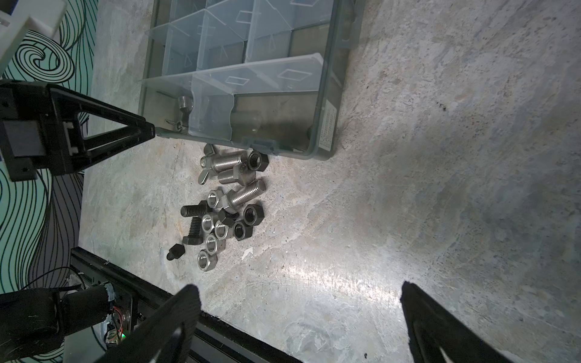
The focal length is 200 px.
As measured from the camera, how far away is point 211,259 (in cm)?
26.0

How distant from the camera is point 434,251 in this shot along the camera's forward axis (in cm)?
14.8

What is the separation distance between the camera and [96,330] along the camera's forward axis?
43.9cm

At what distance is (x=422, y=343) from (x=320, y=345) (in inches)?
5.43

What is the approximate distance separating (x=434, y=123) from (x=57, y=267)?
0.899 meters

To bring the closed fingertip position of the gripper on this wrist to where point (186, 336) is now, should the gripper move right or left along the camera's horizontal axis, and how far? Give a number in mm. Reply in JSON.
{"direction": "left", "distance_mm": 45}

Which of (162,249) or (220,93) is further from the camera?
(162,249)

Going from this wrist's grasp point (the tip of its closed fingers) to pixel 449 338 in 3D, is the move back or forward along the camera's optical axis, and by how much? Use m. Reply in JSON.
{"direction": "back", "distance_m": 0.029}

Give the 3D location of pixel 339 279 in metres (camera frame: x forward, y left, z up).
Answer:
(0.182, -0.038, -0.084)

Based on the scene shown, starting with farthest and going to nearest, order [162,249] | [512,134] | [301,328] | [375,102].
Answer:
1. [162,249]
2. [301,328]
3. [375,102]
4. [512,134]

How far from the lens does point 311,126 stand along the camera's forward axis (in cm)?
20.3

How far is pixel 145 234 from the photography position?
368 millimetres

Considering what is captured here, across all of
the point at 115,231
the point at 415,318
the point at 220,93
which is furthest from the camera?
the point at 115,231

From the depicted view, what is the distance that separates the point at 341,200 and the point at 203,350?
10.22 inches

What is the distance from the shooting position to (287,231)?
21.3cm

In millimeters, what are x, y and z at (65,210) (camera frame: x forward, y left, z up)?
(565, 642, -82)

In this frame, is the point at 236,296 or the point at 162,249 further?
the point at 162,249

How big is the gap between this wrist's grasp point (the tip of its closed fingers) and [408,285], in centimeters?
5.1

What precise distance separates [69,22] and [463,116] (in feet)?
3.111

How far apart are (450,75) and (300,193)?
0.150 meters

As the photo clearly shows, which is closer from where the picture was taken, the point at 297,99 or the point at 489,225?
the point at 489,225

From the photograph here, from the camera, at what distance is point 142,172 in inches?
15.32

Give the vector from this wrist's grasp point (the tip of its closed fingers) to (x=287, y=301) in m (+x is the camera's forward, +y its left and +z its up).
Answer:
(0.115, 0.010, -0.067)

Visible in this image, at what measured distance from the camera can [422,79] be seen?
15.9cm

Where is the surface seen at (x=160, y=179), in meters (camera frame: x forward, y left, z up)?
(0.352, 0.235, -0.001)

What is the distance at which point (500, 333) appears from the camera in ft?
0.420

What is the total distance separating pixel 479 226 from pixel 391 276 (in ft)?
0.224
